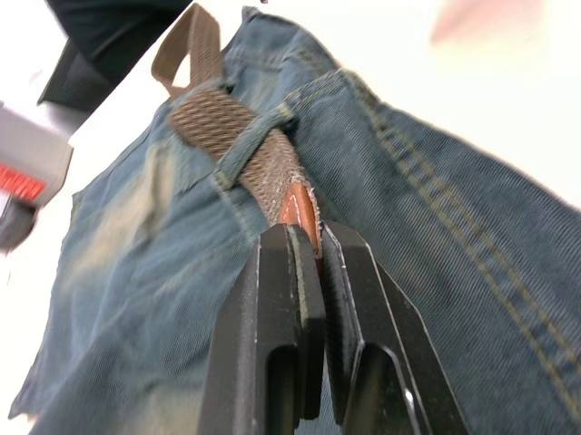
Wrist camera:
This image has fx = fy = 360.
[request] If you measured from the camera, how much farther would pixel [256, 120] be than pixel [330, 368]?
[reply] Approx. 3.9 in
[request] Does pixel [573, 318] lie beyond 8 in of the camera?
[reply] No
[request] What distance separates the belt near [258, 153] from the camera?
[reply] Approx. 6.0 in
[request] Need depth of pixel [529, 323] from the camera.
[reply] Approx. 3.9 in
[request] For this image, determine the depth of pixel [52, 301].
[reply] Approx. 12.1 in
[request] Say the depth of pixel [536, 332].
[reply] Approx. 3.8 in
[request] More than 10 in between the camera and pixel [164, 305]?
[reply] No
